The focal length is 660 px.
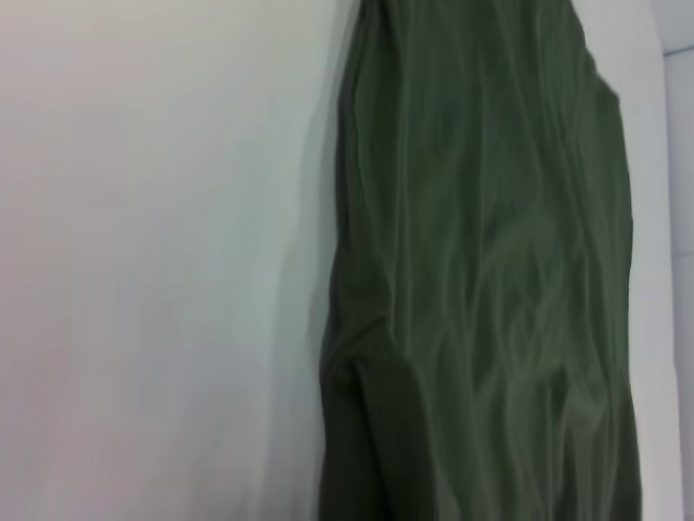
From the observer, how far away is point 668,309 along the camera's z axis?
92.3cm

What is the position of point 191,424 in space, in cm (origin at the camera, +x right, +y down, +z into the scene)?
(-3.6, 3.9, 16.2)

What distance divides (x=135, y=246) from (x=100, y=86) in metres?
0.037

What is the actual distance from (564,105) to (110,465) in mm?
468

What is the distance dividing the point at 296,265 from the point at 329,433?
54 millimetres

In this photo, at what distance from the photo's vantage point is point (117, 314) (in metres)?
0.147

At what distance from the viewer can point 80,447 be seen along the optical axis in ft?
0.446

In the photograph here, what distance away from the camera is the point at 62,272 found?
0.137 metres

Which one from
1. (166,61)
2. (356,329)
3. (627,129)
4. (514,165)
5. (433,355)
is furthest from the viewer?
(627,129)

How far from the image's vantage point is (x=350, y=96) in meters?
0.245

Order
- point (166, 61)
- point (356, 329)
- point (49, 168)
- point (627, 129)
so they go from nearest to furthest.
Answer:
point (49, 168) < point (166, 61) < point (356, 329) < point (627, 129)

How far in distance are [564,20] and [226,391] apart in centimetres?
48.7

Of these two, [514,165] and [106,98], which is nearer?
[106,98]

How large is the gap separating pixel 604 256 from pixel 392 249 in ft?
1.264

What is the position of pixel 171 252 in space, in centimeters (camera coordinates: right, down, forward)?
(-4.1, -0.3, 16.2)

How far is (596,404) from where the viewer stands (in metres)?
0.478

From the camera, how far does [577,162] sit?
0.531 m

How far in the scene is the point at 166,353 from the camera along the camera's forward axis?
0.158 metres

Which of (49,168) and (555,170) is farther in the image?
(555,170)

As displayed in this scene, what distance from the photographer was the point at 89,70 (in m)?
0.148

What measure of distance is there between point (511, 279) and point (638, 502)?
0.868 ft

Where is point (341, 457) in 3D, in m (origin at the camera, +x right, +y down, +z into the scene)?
(0.000, 0.060, 0.206)

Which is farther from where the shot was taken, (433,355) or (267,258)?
(433,355)
